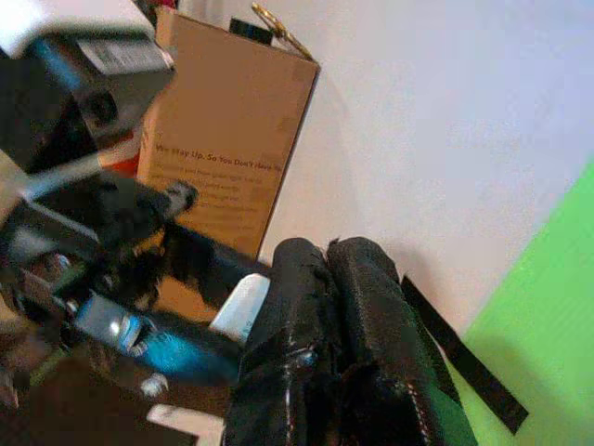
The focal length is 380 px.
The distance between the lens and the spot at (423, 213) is 29.6 cm.
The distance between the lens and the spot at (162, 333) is 9.8 cm.
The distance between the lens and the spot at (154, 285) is 15.9 cm.
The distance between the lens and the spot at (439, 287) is 27.5 cm.
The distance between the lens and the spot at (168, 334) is 9.8 cm.
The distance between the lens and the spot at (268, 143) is 48.8 cm.
